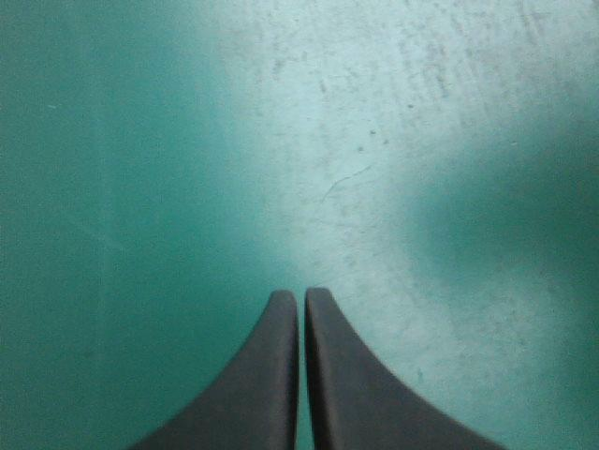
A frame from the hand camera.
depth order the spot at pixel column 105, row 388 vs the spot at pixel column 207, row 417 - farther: the spot at pixel column 105, row 388
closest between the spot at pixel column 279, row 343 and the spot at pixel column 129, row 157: the spot at pixel column 279, row 343
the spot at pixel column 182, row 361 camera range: 27.4 cm
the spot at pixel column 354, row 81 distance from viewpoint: 31.0 cm
